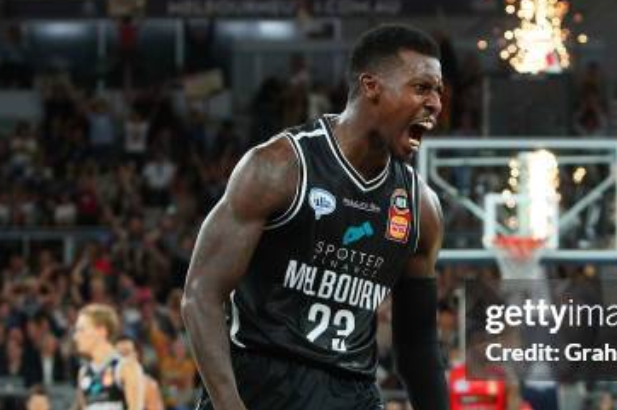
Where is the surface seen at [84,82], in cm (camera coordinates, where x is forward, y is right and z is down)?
(2806, -353, -193)

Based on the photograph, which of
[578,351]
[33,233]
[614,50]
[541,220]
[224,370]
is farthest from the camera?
[614,50]

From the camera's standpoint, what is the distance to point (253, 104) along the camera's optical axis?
25.6 meters

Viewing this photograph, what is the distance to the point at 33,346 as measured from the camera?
59.8 feet

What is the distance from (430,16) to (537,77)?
39.2 ft

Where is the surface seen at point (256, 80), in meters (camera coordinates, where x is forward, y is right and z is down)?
(27.98, -0.82, -1.96)

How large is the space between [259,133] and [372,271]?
19.5 m

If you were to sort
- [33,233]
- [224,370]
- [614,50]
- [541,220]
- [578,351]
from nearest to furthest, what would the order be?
[224,370] → [578,351] → [541,220] → [33,233] → [614,50]

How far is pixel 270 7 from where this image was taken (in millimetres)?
27618

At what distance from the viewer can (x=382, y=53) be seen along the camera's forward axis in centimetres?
537

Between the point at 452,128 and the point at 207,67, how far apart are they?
5973 mm

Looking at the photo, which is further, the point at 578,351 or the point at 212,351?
the point at 578,351

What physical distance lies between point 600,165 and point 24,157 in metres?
10.9

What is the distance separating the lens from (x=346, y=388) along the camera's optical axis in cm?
541

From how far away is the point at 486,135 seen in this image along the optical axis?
15.9m

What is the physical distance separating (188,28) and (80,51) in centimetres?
191

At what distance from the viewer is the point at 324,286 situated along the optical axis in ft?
17.7

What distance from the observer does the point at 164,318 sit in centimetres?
1826

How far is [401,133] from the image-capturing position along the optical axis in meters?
5.34

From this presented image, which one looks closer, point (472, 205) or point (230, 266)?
point (230, 266)

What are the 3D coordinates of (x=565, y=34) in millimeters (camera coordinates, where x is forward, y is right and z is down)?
(24480, 3557, -2365)

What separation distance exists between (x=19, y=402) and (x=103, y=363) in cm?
561
